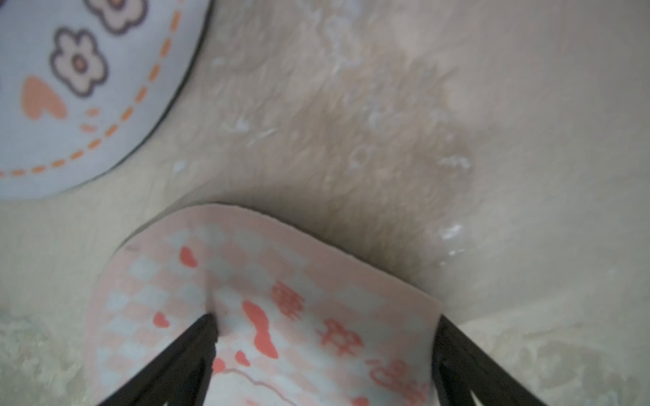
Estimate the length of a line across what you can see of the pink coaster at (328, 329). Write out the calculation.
Physical size: about 13.8 cm
Opposite edges: (91, 299), (440, 315)
Size in the image = sqrt((440 - 91)^2 + (315 - 299)^2) = 349 px
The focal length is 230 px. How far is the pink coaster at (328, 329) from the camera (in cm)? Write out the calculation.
Distance = focal length * physical size / size in the image = 230 * 13.8 / 349 = 9.1 cm
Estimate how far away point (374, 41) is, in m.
0.066
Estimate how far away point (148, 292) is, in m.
0.091
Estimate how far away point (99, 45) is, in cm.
6.6
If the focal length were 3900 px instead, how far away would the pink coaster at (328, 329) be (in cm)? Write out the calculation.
Distance = focal length * physical size / size in the image = 3900 * 13.8 / 349 = 154.2 cm
